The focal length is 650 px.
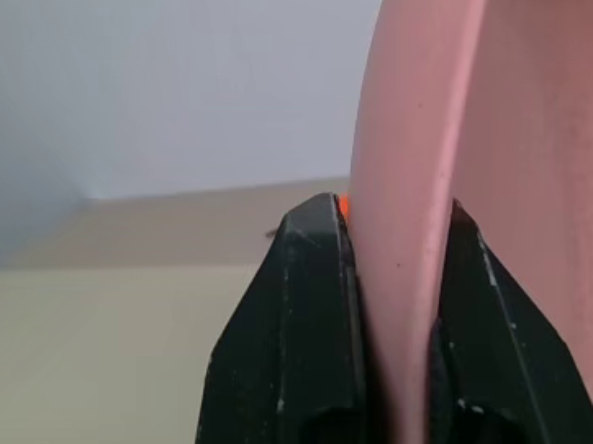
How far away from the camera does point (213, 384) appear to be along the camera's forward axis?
62 millimetres

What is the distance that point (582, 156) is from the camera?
19.6 centimetres

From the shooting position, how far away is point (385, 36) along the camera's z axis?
77 mm

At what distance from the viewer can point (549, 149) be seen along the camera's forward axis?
0.186 meters

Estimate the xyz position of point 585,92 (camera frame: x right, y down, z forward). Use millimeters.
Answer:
(87, -39, 192)

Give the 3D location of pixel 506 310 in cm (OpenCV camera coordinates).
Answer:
(2.1, 0.9, 6.5)

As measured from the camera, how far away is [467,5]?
64 mm

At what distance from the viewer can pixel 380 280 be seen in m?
0.067

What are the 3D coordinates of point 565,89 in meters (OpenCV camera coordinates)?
(0.080, -0.039, 0.188)

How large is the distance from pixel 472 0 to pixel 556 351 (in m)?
0.036

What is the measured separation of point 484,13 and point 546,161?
132mm

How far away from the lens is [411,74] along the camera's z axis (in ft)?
0.223

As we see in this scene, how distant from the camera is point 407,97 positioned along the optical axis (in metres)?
0.068

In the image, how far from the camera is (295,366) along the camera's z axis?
2.35 inches
